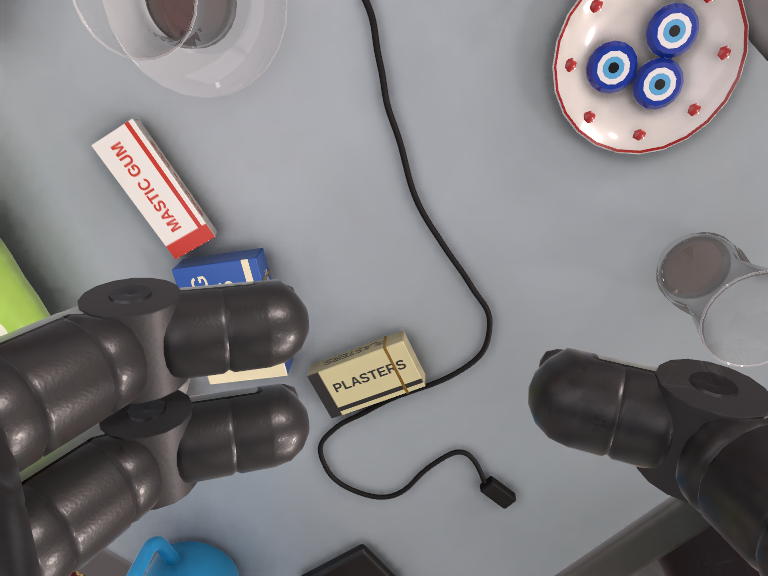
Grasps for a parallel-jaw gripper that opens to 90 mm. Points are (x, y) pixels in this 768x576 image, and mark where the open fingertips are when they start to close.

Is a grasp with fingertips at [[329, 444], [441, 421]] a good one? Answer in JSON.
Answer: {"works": false, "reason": "misses"}

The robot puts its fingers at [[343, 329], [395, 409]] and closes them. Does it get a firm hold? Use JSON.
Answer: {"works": true}

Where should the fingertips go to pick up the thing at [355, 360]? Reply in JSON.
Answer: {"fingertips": [[348, 336], [385, 404]]}

